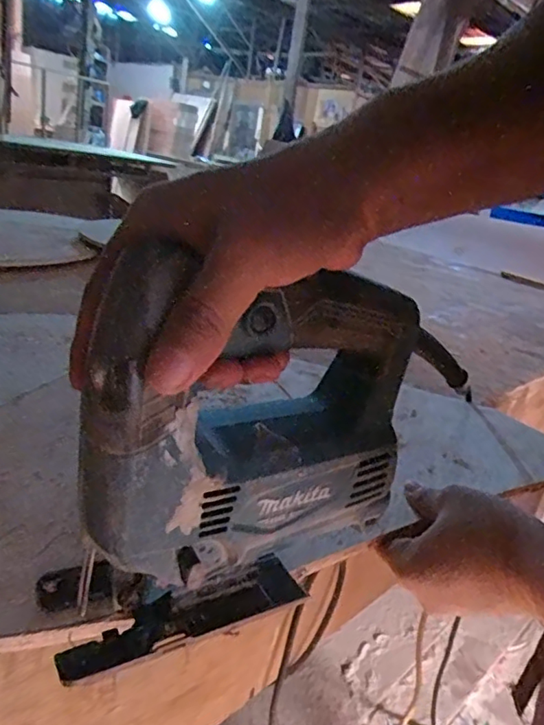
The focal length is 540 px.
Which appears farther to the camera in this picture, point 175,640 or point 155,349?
point 175,640

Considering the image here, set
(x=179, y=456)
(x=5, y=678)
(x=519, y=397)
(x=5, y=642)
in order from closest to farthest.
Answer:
(x=179, y=456), (x=5, y=642), (x=5, y=678), (x=519, y=397)

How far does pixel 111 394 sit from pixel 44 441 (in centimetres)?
23.4

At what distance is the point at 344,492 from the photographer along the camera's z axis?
0.30 metres

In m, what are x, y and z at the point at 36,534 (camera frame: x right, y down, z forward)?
(-0.144, 0.105, 0.331)

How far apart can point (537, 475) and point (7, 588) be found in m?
0.44

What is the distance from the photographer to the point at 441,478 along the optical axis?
0.47 m

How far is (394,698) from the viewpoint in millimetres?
1152

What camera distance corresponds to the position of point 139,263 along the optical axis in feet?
0.71

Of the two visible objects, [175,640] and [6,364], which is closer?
[175,640]

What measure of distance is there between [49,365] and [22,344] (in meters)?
0.07

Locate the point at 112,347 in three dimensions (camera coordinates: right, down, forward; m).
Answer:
(-0.064, -0.006, 0.218)

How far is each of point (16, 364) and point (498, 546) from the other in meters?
0.45

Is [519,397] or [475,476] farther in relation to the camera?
[519,397]

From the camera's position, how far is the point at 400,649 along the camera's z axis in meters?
1.26

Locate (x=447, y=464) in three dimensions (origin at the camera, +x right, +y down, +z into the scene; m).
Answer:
(0.160, 0.093, 0.494)

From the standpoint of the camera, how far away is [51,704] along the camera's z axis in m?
0.33

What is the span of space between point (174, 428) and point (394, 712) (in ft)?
3.86

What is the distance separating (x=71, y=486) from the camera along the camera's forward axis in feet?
1.24

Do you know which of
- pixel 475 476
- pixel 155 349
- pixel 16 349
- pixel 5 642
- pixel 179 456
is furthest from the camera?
pixel 16 349

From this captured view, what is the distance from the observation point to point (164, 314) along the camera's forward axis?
0.696ft

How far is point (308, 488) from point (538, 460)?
33.7 cm

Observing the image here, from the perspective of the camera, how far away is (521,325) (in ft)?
3.71
